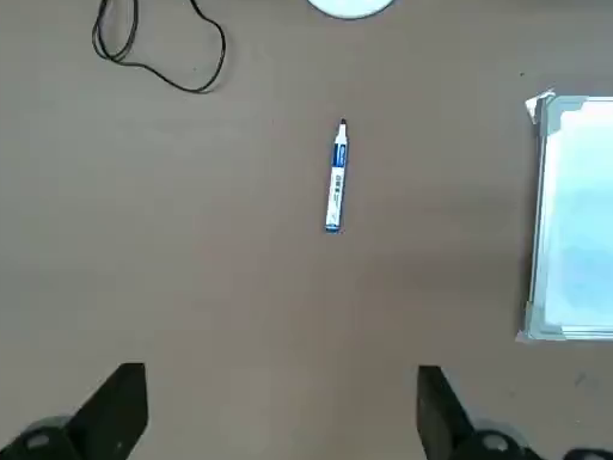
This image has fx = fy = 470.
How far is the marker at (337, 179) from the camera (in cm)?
56.5
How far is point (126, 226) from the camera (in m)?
0.59
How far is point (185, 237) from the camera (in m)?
0.59
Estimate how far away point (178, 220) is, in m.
0.59
